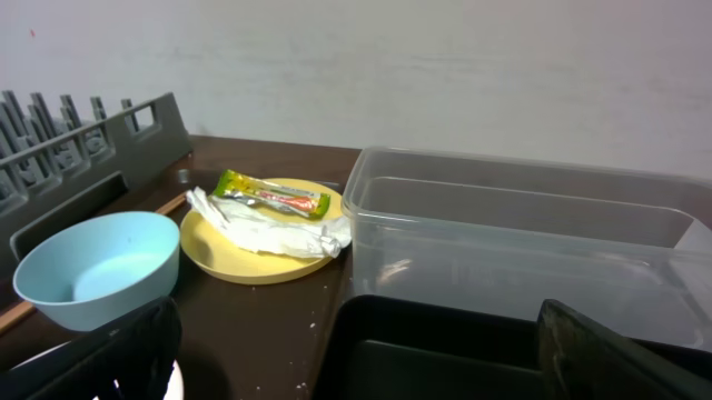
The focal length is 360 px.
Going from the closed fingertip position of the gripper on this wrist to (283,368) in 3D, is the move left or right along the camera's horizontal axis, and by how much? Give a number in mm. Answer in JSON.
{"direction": "left", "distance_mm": 51}

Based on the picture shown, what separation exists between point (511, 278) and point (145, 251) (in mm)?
339

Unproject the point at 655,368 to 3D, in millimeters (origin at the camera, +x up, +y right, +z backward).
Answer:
(-29, 51, -61)

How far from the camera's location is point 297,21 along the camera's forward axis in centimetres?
54.7

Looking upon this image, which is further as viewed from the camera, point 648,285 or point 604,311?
point 604,311

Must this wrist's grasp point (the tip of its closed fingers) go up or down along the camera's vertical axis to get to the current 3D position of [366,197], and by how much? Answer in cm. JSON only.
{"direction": "up", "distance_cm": 3.6}

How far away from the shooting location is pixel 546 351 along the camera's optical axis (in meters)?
0.091

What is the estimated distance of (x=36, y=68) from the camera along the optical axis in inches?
26.11

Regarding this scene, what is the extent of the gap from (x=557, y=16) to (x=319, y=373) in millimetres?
531

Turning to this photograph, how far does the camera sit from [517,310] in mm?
295

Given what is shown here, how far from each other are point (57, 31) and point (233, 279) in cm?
61.5

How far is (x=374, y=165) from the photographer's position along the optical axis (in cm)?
36.3

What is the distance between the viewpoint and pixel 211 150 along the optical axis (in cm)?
61.3

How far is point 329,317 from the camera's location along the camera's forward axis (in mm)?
306

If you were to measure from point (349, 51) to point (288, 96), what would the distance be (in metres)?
0.127

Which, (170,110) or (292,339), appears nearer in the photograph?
(292,339)

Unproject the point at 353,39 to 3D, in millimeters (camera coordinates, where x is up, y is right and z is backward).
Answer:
(241, 1, -545)

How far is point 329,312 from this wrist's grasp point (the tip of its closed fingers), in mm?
227

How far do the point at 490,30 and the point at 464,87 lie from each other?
0.273ft

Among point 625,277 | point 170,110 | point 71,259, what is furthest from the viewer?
point 170,110

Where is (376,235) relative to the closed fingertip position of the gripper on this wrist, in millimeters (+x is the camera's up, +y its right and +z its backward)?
(7, 18, -175)

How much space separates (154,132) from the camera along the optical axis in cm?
52.2

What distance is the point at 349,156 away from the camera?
1.976 feet

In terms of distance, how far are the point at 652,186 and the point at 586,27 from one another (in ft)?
0.881

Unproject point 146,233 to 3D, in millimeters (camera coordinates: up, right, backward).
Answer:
(-35, -204, -354)

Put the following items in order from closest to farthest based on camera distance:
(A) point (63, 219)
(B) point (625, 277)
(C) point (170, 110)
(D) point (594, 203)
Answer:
1. (B) point (625, 277)
2. (D) point (594, 203)
3. (A) point (63, 219)
4. (C) point (170, 110)

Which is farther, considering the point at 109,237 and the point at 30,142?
the point at 30,142
